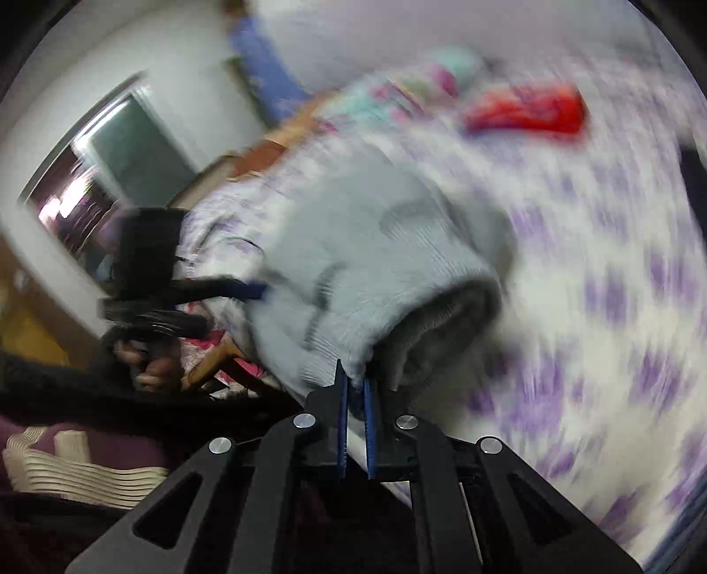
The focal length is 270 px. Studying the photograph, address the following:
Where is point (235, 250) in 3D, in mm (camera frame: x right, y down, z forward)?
(-217, -93, 456)

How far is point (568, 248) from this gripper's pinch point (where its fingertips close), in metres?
0.195

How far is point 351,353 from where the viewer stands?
11.0 cm

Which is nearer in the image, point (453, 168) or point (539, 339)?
point (539, 339)

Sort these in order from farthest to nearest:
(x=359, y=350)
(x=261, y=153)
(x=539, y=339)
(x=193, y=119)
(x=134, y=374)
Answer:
(x=193, y=119) → (x=261, y=153) → (x=134, y=374) → (x=539, y=339) → (x=359, y=350)

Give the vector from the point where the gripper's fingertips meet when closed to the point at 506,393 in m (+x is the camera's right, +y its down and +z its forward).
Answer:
(0.088, 0.018, 0.007)

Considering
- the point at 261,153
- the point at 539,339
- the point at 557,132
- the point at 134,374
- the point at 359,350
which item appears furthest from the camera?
the point at 261,153

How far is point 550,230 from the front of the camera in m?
0.190

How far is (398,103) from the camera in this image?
0.509 metres

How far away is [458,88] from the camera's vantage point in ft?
1.732

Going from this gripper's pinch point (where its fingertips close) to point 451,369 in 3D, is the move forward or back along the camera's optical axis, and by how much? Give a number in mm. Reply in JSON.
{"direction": "forward", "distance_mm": 32}

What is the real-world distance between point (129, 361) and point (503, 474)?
1.066 ft

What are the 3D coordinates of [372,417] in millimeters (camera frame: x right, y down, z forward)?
(6, 38, 83)

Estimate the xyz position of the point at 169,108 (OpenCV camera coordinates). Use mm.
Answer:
(-1209, -1257, 1125)

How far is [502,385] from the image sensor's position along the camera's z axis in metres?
0.140

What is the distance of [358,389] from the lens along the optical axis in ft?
0.349

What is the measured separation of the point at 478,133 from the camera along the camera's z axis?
37.0cm

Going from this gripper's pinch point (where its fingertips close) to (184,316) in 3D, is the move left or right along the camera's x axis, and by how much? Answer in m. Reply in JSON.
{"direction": "left", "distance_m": 0.118}

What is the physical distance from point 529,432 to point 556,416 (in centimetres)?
1.9

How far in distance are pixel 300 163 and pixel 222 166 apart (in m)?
1.219

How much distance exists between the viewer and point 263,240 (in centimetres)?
42.1

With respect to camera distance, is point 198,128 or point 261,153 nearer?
point 261,153

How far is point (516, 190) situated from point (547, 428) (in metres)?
0.243

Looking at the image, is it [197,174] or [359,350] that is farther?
[197,174]

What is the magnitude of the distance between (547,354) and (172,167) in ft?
6.631

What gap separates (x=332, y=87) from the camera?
0.964 meters

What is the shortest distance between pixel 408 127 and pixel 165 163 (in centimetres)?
168.0
